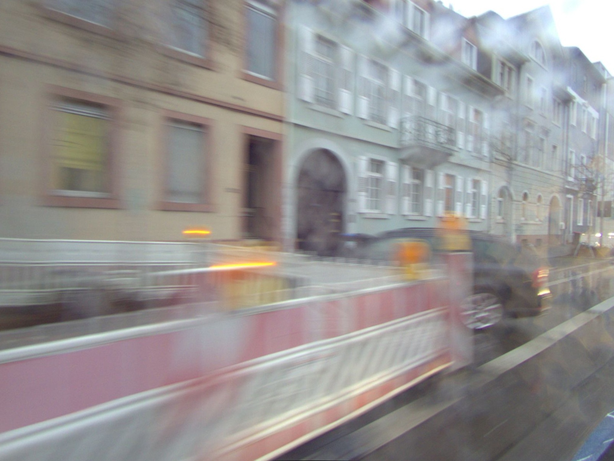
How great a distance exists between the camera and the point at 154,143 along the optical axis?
895cm

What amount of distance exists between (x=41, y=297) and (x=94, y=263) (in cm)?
88

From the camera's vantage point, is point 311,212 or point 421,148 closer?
point 311,212

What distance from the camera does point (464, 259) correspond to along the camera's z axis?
11.6 feet

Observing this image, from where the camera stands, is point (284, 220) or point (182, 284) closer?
point (182, 284)

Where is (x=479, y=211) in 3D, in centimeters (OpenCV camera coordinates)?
(924, -97, 2021)

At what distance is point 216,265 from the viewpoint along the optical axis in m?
6.24

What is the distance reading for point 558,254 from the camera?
19645mm

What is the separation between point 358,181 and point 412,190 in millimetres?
3736

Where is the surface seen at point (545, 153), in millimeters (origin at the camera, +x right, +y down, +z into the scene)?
(16709, -5184, 26347)

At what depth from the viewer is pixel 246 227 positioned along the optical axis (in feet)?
39.2

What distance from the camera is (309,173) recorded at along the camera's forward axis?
40.8ft

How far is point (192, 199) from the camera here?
980cm

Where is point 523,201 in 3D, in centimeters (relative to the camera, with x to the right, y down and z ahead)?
(1354, -177, 2359)

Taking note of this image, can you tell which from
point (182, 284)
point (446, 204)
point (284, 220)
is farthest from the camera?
point (446, 204)

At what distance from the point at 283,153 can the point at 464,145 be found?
36.8 ft

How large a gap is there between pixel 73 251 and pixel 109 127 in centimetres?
387

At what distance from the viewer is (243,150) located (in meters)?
11.7

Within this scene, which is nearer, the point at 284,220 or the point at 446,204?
the point at 284,220

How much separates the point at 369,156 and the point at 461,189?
687cm

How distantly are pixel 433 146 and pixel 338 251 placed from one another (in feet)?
30.8

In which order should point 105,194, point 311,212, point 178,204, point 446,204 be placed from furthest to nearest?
point 446,204 > point 311,212 > point 178,204 > point 105,194

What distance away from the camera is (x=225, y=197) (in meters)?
10.2
